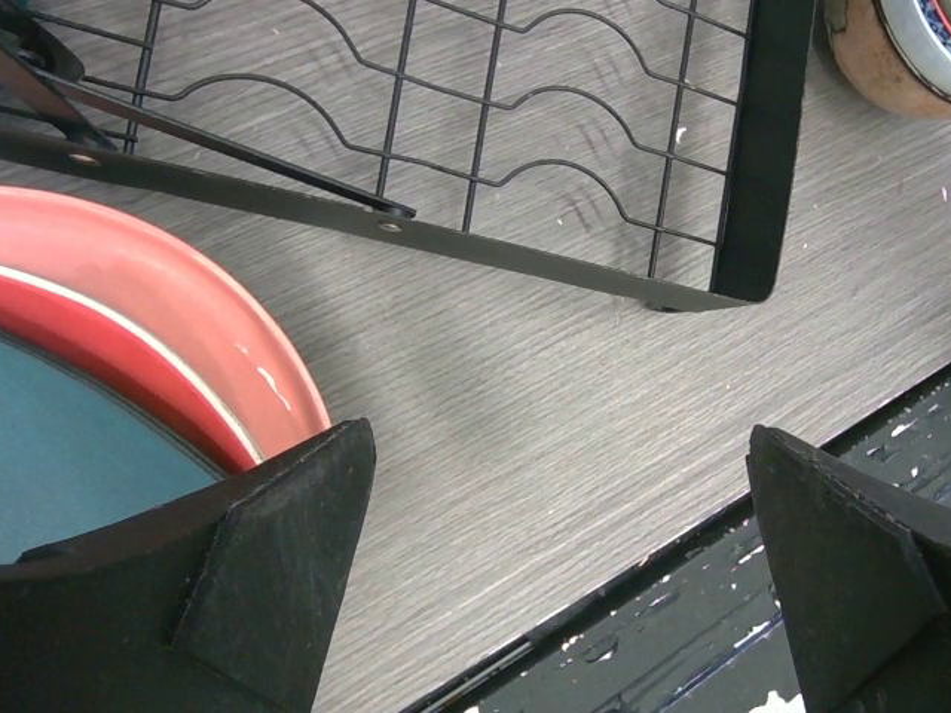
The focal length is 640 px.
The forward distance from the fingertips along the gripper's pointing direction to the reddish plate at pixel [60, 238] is 0.081 m.
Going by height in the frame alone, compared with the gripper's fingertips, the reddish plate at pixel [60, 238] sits higher.
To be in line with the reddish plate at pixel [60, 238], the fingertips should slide 0.162 m left.
